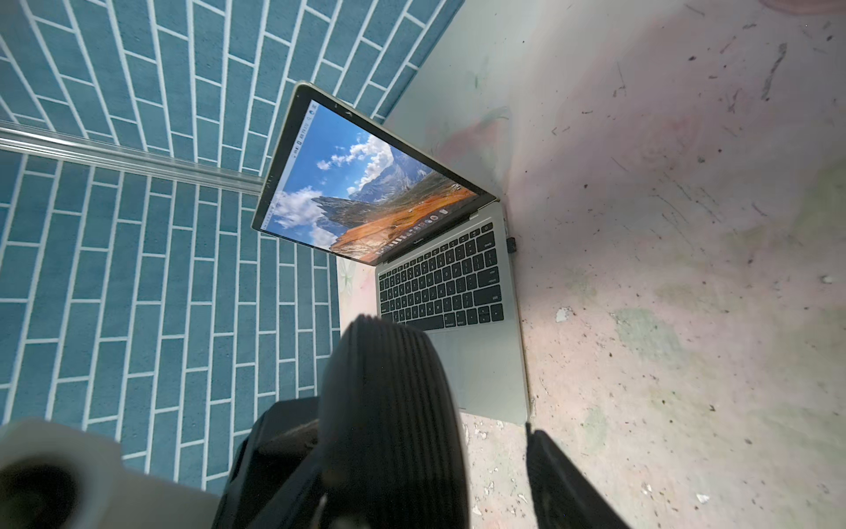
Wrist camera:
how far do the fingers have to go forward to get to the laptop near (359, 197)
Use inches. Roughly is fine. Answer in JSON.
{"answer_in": 11}
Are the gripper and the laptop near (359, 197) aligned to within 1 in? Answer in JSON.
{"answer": false}
